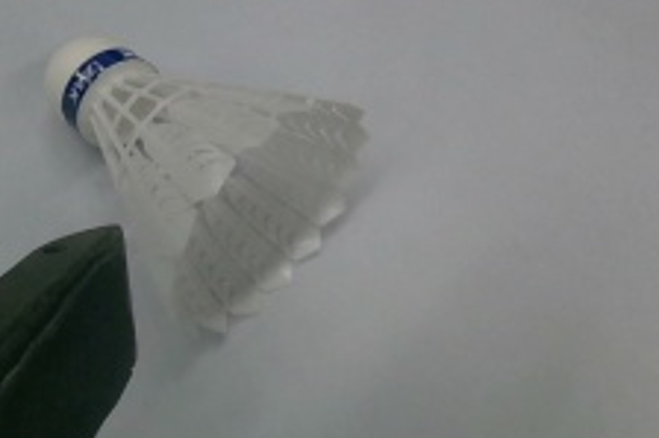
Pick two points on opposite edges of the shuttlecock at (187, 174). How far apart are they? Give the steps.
True span ≈ 4.5 cm
Endpoints: (159, 285), (212, 83)
Apparent span = √((212 − 159)² + (285 − 83)²) = 209 px
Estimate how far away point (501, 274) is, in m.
0.194
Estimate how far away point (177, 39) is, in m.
0.196
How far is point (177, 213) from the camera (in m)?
0.123
